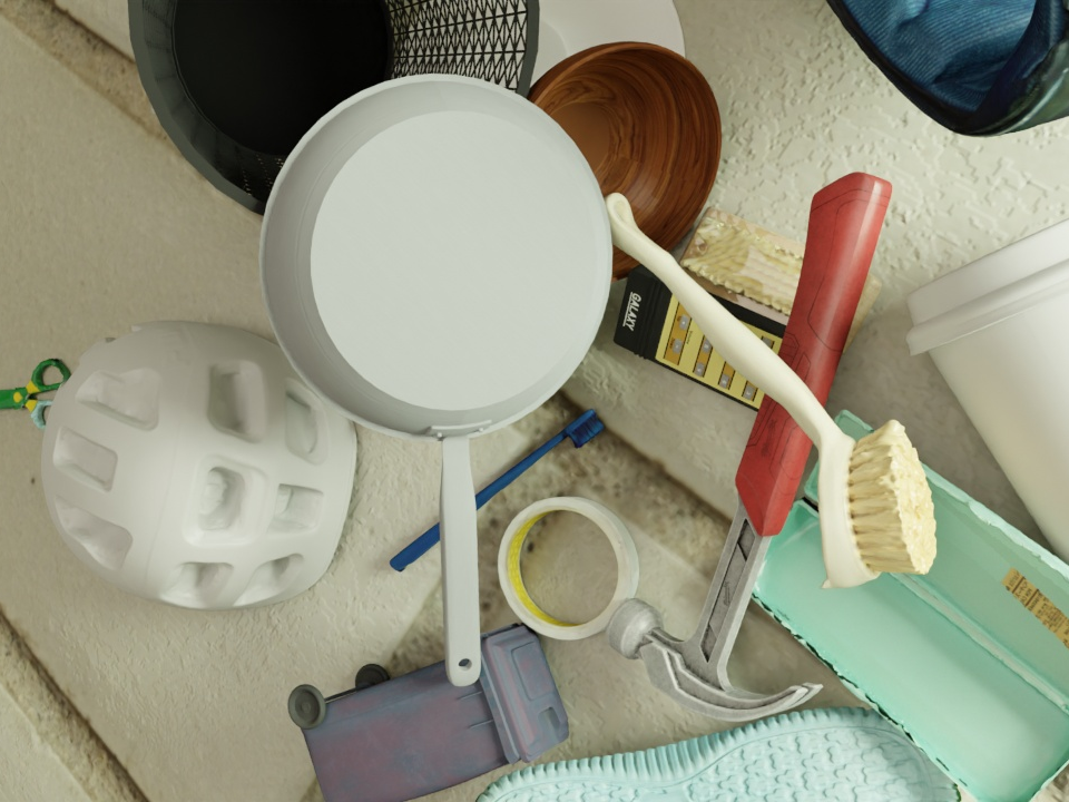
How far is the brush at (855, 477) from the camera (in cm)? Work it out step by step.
Opposite edges: (617, 192), (860, 585)
Real size across the line of sight ≈ 24.4 cm
Apparent size = √((860 - 617)² + (585 - 192)²) = 462 px
Focal length ≈ 1020 px
Distance = focal length · real size / apparent size = 1020 · 24.4 / 462 = 53.9 cm
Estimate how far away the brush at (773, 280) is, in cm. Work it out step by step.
Opposite edges: (690, 238), (867, 315)
Real size across the line of sight ≈ 11.6 cm
Apparent size = √((867 - 690)² + (315 - 238)²) = 193 px
Distance = focal length · real size / apparent size = 1020 · 11.6 / 193 = 61.3 cm
